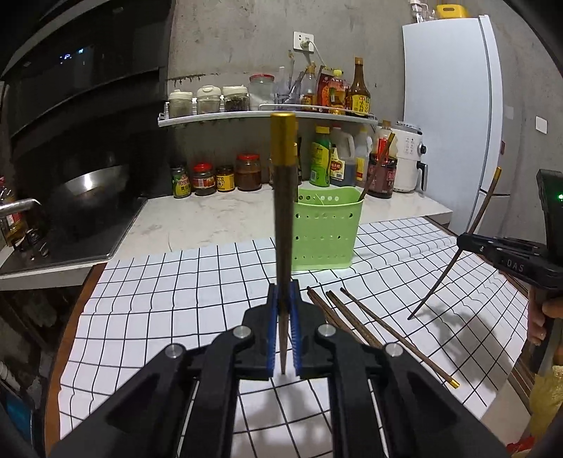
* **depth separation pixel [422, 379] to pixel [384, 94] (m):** 0.739
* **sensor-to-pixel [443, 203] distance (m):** 0.757
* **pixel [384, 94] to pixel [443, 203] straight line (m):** 0.578
